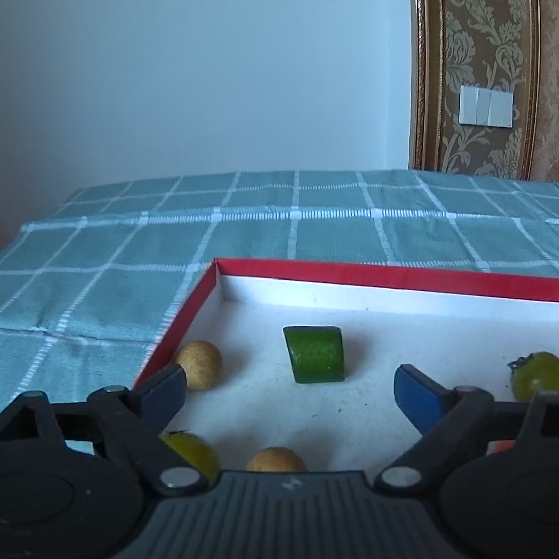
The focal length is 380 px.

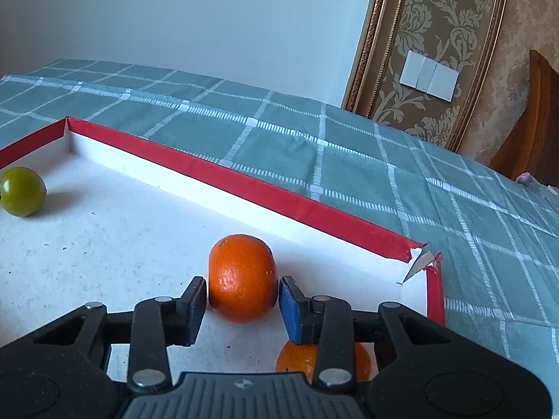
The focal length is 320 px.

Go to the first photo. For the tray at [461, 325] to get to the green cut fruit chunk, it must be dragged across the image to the left.
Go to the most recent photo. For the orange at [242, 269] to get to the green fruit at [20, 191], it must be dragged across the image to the left.
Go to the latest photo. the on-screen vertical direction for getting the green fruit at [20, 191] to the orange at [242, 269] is down
